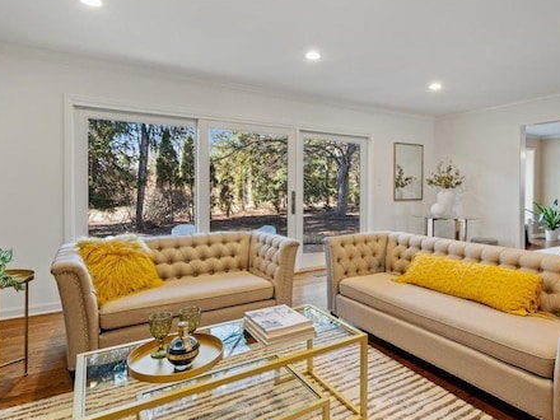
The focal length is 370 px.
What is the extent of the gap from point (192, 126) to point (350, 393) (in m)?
3.29

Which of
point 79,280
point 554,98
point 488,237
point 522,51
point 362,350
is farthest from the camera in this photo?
point 488,237

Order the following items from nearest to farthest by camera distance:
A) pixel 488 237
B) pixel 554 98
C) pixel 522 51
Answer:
pixel 522 51 → pixel 554 98 → pixel 488 237

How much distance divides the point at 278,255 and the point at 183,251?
812 mm

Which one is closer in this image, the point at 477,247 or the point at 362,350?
the point at 362,350

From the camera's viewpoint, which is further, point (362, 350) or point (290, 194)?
point (290, 194)

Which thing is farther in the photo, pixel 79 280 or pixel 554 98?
pixel 554 98

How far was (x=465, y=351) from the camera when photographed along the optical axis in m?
1.94

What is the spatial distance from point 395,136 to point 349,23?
3.23 m

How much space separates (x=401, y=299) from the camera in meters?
2.41

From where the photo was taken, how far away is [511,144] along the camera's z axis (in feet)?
16.4

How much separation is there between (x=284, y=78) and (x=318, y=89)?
2.04ft

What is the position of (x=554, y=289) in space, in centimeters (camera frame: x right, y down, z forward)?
(163, 47, 205)

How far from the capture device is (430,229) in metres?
5.62

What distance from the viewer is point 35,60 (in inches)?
138

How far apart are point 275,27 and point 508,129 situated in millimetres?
3981

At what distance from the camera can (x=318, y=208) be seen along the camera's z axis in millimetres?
5157

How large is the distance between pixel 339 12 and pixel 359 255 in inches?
75.3

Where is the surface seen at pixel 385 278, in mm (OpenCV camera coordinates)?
(864, 554, 2940)

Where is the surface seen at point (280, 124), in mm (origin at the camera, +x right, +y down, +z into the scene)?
(28, -1103, 4741)

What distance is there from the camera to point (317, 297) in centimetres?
385

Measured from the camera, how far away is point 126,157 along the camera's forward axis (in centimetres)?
400

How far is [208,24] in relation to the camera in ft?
9.42
